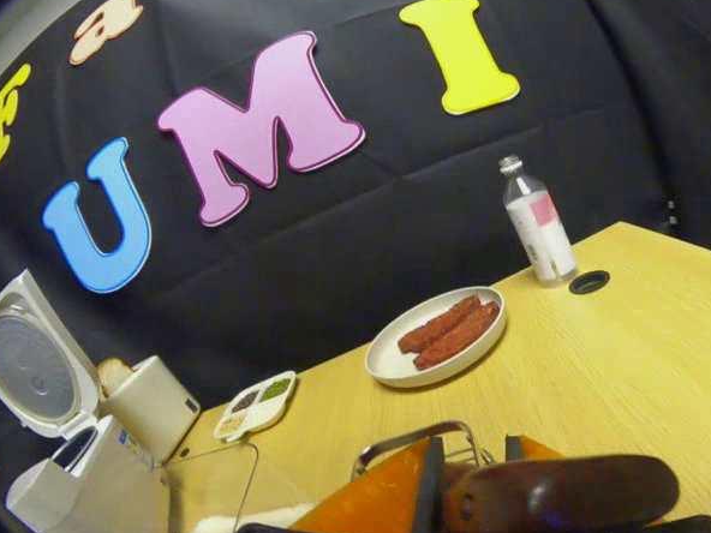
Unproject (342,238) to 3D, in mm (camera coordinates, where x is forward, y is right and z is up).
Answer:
(720, -25, 59)

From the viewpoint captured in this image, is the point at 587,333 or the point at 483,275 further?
the point at 483,275

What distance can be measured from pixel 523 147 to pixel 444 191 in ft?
0.614

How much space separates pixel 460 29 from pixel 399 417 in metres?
0.781

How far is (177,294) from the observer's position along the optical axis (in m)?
0.774

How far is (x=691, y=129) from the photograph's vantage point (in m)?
0.514

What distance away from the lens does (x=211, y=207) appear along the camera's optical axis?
727 mm

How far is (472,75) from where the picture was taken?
0.647 meters

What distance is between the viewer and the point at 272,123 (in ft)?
2.247

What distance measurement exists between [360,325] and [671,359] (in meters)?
0.582

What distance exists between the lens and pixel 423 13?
2.063ft

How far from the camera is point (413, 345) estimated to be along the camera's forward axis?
50.2cm

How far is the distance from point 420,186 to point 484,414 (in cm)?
49.8

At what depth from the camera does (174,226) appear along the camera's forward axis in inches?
29.23

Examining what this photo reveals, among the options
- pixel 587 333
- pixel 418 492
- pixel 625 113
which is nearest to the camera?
pixel 418 492

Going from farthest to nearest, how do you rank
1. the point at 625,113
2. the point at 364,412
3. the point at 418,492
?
the point at 625,113 > the point at 364,412 > the point at 418,492

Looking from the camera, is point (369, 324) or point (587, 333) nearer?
point (587, 333)

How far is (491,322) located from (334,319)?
1.245 feet

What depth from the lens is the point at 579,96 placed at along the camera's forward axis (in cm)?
63.2

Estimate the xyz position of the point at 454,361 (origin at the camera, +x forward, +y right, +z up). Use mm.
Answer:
(390, 101, -116)

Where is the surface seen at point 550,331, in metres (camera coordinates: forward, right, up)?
(0.370, 0.205, -0.081)

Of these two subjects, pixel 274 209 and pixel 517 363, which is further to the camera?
pixel 274 209

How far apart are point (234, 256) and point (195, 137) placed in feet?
0.930
